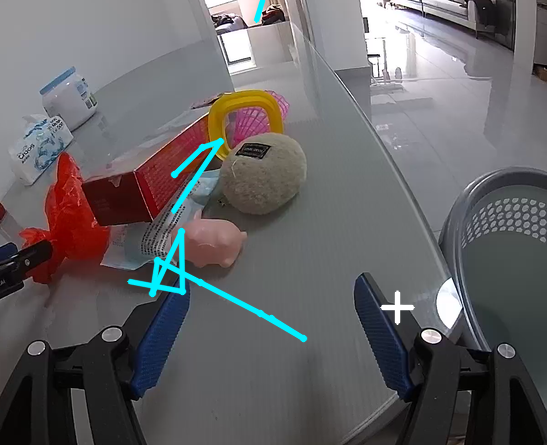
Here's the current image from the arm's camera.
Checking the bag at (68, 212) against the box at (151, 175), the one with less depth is the box.
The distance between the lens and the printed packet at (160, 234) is 19.2 cm.
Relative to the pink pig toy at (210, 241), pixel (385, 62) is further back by 209.7 cm.
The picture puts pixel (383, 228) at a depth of 19.2 cm.
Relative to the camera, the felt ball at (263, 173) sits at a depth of 20.2 cm.
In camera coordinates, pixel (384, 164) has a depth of 23.6 cm.
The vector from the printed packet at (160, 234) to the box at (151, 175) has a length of 4.8 cm.
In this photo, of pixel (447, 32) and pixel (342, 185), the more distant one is pixel (447, 32).
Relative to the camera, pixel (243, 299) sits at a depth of 18.2 cm.
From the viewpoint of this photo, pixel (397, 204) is 20.4 cm away.
